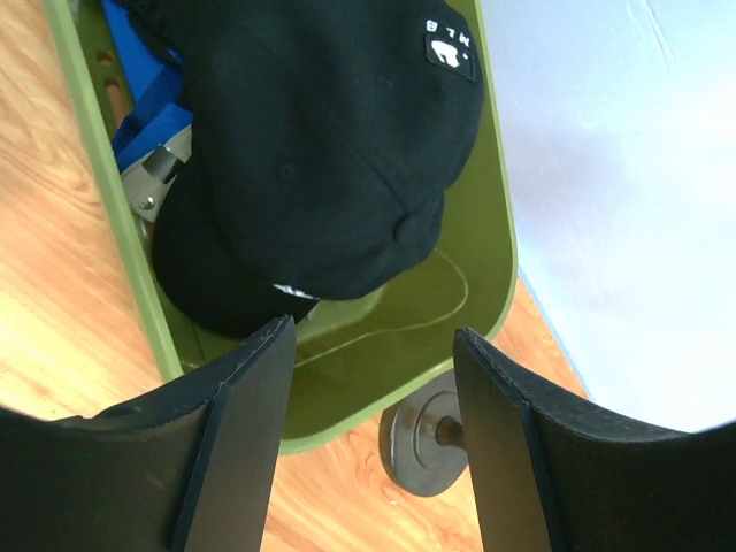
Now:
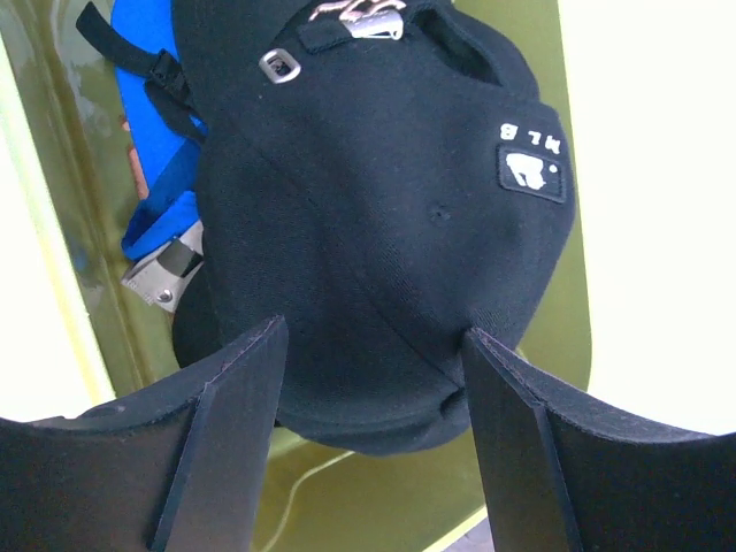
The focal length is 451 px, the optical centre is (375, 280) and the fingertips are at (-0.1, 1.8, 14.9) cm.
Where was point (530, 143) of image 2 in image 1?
[448, 35]
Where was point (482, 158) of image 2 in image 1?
[413, 41]
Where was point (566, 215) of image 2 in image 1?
[477, 89]
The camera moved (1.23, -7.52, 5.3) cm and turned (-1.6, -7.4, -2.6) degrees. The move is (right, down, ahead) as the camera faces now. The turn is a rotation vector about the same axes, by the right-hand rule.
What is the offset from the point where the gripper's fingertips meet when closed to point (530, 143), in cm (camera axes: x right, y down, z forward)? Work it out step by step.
Same point in image 1: (448, 35)
Lens distortion: small
Corrected for the turn = (448, 35) rotated by (1.6, 7.4, 2.6) degrees = (523, 15)
Parallax in y = 15 - 143 = -128 px
Pixels from centre = 15 - 280 = -265 px
Depth = (focal length * move down - pixels from centre * move ahead) / parallax = (451 * (-7.52) - (-265) * 5.3) / (-128) = (-3391.52 - (-1404.5)) / (-128) = -1987.02 / (-128) = 15.5 cm
Right of the camera = (x - centre x) * depth / focal length = (530 - 375) * 15.5 / 451 = 5.3 cm
Down from the camera = (y - centre y) * depth / focal length = (143 - 280) * 15.5 / 451 = -4.7 cm
From the fingertips = (right, down, depth) - fingertips = (5.3, -4.7, 15.5) - (-0.1, 1.8, 14.9) = (5.4, -6.5, 0.6) cm
Between the fingers? no
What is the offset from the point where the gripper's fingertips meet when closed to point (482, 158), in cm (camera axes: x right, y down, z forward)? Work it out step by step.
Same point in image 1: (413, 41)
Lens distortion: small
Corrected for the turn = (413, 41) rotated by (1.6, 7.4, 2.6) degrees = (485, 23)
Parallax in y = 23 - 158 = -135 px
Pixels from centre = 23 - 280 = -257 px
Depth = (focal length * move down - pixels from centre * move ahead) / parallax = (451 * (-7.52) - (-257) * 5.3) / (-135) = (-3391.52 - (-1362.1)) / (-135) = -2029.42 / (-135) = 15.0 cm
Right of the camera = (x - centre x) * depth / focal length = (482 - 375) * 15.0 / 451 = 3.6 cm
Down from the camera = (y - centre y) * depth / focal length = (158 - 280) * 15.0 / 451 = -4.1 cm
From the fingertips = (right, down, depth) - fingertips = (3.6, -4.1, 15.0) - (-0.1, 1.8, 14.9) = (3.7, -5.9, 0.1) cm
Between the fingers? no
